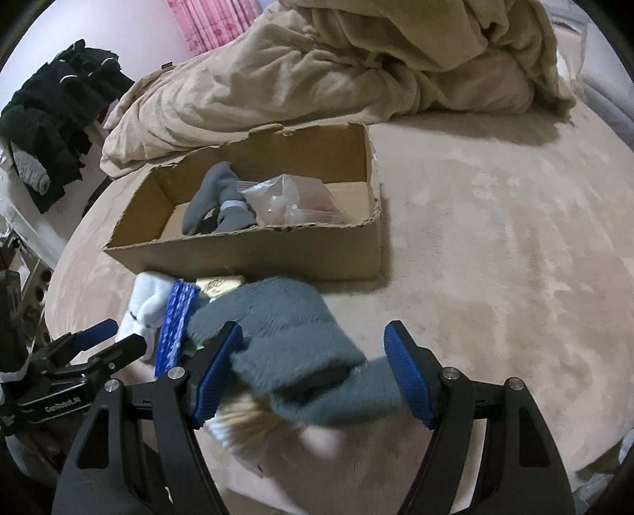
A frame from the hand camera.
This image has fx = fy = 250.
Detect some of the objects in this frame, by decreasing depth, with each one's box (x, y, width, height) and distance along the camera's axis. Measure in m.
cardboard box: [104, 124, 277, 156], 0.239 m
gray sock: [182, 162, 74, 73], 0.214 m
rolled white sock: [115, 272, 61, 89], 0.179 m
clear plastic bag: [243, 174, 103, 51], 0.177 m
gray sock: [187, 278, 217, 147], 0.102 m

